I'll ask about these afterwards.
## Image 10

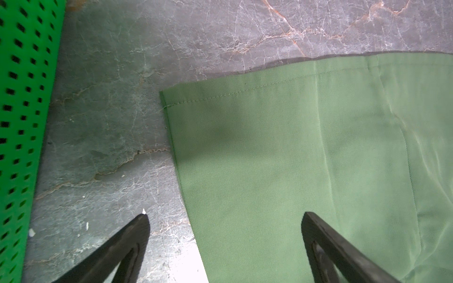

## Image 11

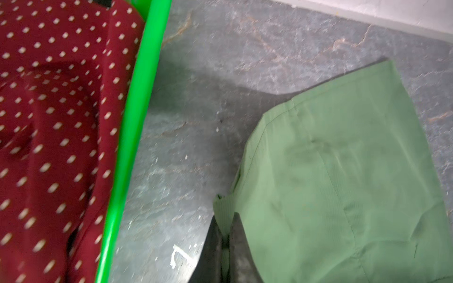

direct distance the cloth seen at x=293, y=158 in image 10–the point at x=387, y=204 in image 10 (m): 0.136
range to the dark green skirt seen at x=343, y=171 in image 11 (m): 0.243
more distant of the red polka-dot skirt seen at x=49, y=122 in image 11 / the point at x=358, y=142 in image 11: point at x=358, y=142 in image 11
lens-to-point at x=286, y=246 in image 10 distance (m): 0.156
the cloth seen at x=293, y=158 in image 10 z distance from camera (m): 0.159
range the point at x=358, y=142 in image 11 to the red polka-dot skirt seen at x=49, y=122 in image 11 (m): 0.370
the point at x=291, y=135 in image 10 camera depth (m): 0.159
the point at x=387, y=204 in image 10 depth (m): 0.186
